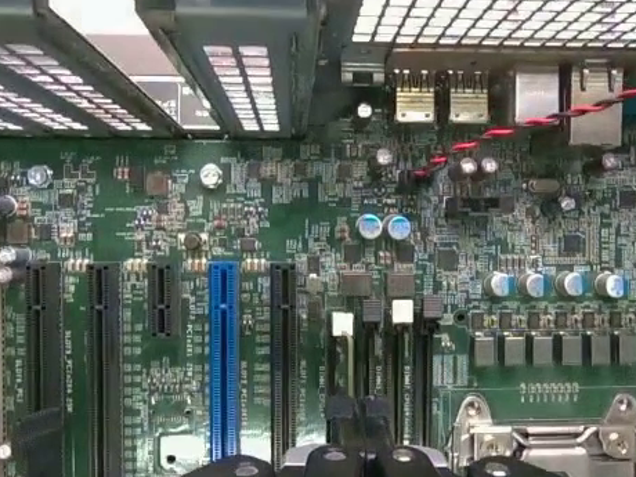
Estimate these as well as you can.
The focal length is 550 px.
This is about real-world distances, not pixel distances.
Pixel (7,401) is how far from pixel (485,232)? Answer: 0.177 m.
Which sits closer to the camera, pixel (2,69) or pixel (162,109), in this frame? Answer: Pixel (2,69).
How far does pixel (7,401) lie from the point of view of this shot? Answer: 0.187 m.
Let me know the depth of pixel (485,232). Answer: 0.194 m.
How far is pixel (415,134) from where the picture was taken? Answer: 0.191 m.
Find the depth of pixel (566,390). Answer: 0.195 m.
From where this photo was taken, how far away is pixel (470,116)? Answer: 0.177 m.
